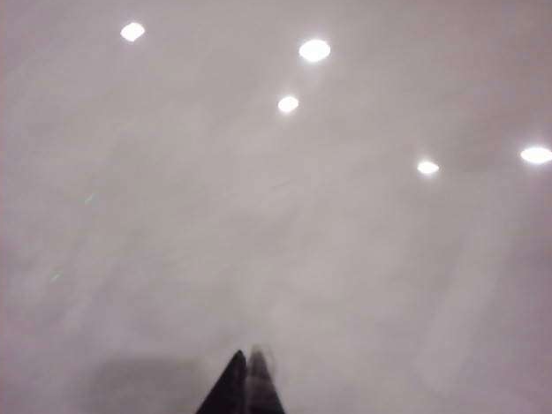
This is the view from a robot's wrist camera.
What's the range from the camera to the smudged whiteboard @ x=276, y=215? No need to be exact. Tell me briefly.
Looking through the camera, the smudged whiteboard @ x=276, y=215 is about 27 centimetres away.
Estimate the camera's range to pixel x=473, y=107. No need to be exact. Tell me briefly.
The range from the camera to pixel x=473, y=107 is 26 centimetres.
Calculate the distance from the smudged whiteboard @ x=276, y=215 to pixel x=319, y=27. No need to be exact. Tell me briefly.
Between the smudged whiteboard @ x=276, y=215 and pixel x=319, y=27, the distance is 12 centimetres.
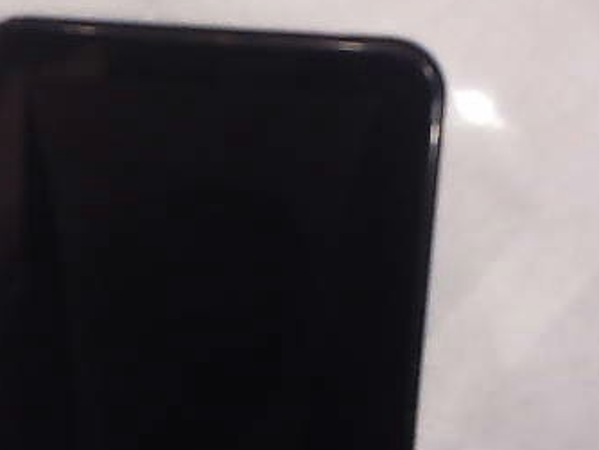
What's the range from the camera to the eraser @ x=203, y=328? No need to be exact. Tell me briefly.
Looking through the camera, the eraser @ x=203, y=328 is about 9 centimetres away.
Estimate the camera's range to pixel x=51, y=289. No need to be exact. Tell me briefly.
The range from the camera to pixel x=51, y=289 is 8 centimetres.
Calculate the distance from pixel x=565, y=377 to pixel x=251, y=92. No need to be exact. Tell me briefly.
Between pixel x=565, y=377 and pixel x=251, y=92, the distance is 8 centimetres.
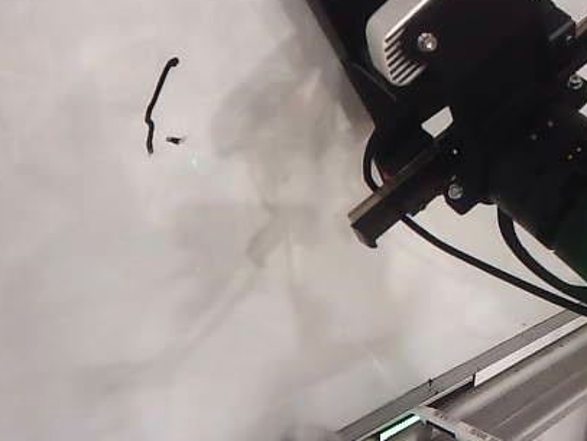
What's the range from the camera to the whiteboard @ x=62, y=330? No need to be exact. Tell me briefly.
Looking through the camera, the whiteboard @ x=62, y=330 is about 35 centimetres away.
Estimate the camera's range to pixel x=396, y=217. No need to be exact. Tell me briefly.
The range from the camera to pixel x=396, y=217 is 32 centimetres.
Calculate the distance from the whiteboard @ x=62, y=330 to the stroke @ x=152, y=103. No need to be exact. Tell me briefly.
Between the whiteboard @ x=62, y=330 and the stroke @ x=152, y=103, the distance is 12 centimetres.
